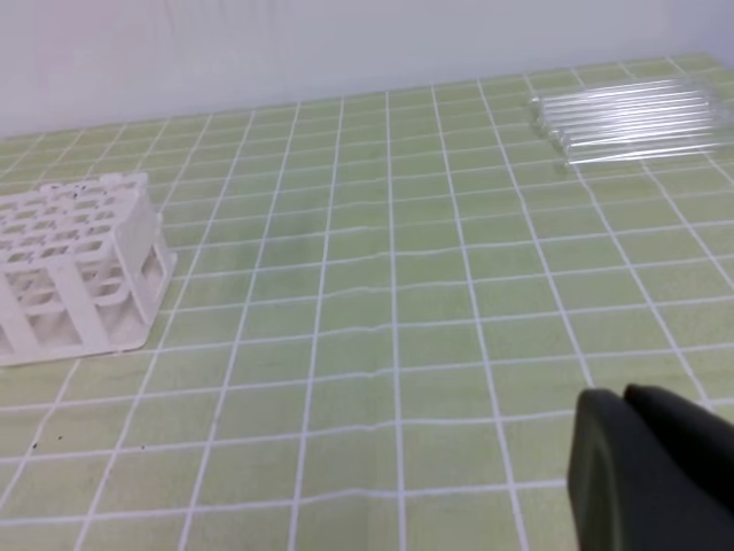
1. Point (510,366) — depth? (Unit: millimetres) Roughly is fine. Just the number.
364
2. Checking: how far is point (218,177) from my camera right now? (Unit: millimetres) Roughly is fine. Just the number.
615
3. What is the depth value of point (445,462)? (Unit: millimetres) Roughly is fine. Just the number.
319
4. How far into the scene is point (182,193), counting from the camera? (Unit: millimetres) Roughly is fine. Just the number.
598
